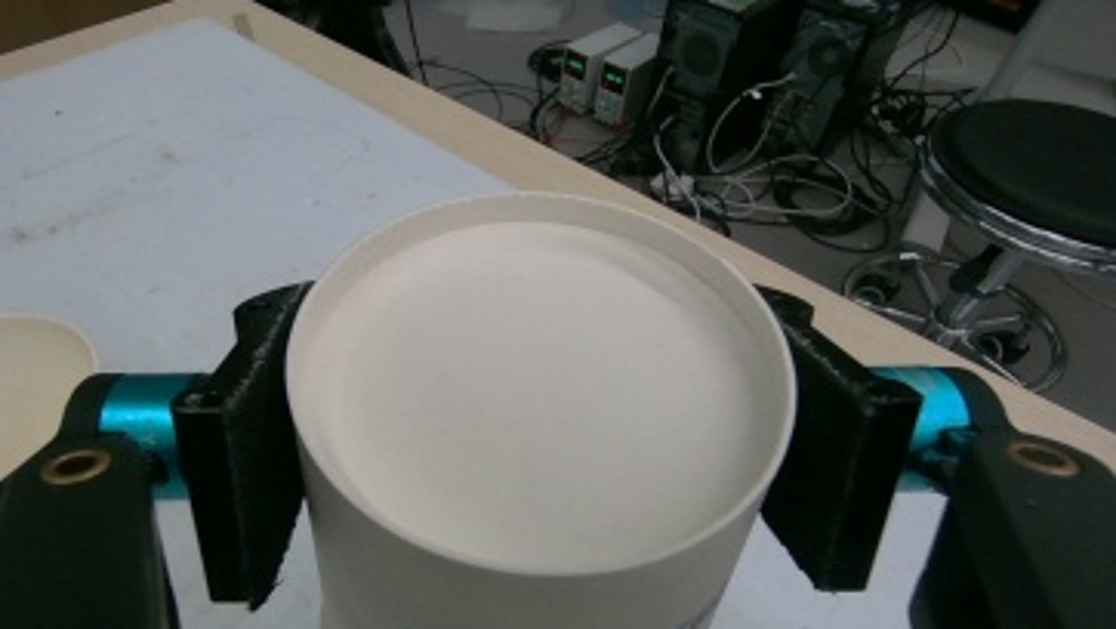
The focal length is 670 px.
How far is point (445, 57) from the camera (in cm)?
195.7
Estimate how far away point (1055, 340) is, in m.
1.070
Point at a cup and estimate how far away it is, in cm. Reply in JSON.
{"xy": [541, 374], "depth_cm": 8.3}
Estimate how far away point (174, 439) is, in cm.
7.5
